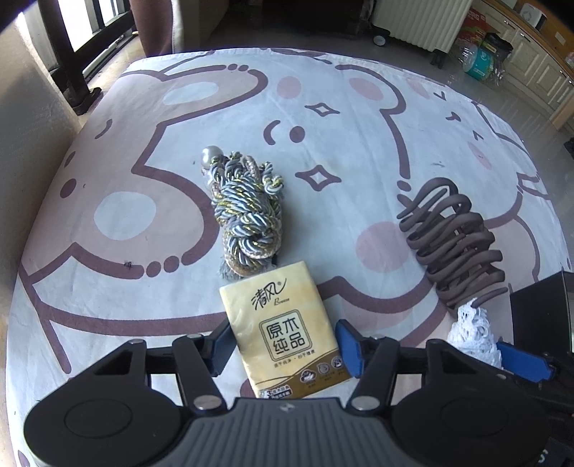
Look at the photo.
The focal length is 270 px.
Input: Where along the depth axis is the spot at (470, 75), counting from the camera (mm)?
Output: Looks like 815 millimetres.
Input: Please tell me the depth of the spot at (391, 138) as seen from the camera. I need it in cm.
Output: Its depth is about 25.0 centimetres.
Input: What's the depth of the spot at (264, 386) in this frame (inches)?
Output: About 5.1 inches from the camera.
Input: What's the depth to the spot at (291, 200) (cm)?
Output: Approximately 20.6 centimetres.
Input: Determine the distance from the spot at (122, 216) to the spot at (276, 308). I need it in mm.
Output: Estimated: 155 millimetres.
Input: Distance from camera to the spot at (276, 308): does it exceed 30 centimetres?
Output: no
